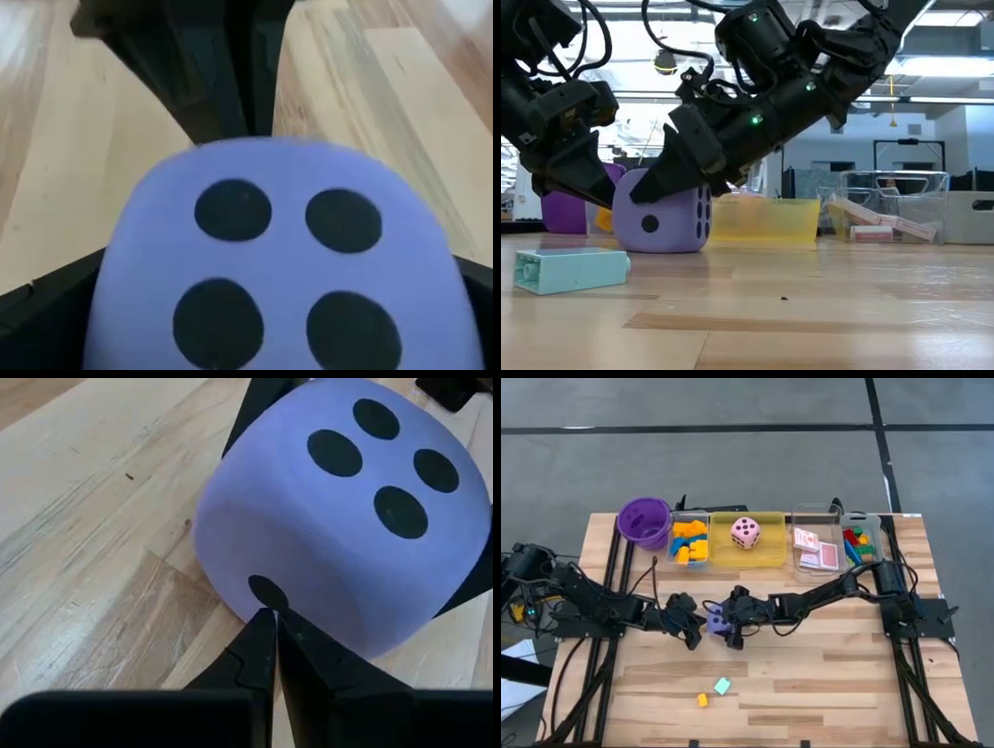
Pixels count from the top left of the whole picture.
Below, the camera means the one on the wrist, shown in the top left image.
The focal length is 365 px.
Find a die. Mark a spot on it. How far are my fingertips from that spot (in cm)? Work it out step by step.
Where the fingertips would meet: at (272, 256), depth: about 10.9 cm
Die: at (277, 275), depth: about 7.2 cm
Ahead = object depth - fingertip depth = 7.2 - 10.9 = -3.7 cm
Right of the fingertips: about -0.3 cm
Down from the fingertips: about -0.2 cm
Distance = sqrt(ahead^2 + right^2 + down^2) = sqrt((-3.7)^2 + (-0.3)^2 + (-0.2)^2) = 3.7 cm
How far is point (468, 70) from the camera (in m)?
0.246
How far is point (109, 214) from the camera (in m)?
0.176
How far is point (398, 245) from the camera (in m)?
0.077
